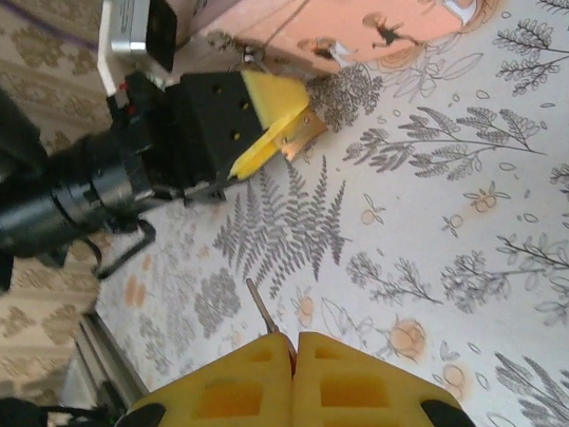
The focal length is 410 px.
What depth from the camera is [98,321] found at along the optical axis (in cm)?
61.0

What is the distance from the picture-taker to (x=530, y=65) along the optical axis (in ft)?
0.55

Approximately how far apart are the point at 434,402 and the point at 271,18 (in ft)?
0.66

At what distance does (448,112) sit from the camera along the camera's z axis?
0.19m

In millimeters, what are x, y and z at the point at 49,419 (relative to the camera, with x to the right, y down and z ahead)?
(-234, 205, 414)

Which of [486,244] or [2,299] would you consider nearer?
[486,244]

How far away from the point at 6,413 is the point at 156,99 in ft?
1.09

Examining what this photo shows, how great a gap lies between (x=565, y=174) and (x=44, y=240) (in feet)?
0.86

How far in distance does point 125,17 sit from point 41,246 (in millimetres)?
142

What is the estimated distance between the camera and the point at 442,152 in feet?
0.63

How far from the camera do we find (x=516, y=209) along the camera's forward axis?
0.16 meters

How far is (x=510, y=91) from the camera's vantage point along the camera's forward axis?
171 millimetres

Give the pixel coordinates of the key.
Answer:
(261, 306)

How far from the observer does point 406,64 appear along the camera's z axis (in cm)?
22.0

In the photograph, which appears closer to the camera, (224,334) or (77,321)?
(224,334)

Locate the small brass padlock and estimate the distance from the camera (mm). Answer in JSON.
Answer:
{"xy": [300, 129], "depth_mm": 243}

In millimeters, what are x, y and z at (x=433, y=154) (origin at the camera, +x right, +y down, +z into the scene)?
(71, -28, 196)

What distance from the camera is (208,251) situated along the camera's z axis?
36.5 cm

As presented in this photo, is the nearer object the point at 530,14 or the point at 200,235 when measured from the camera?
the point at 530,14
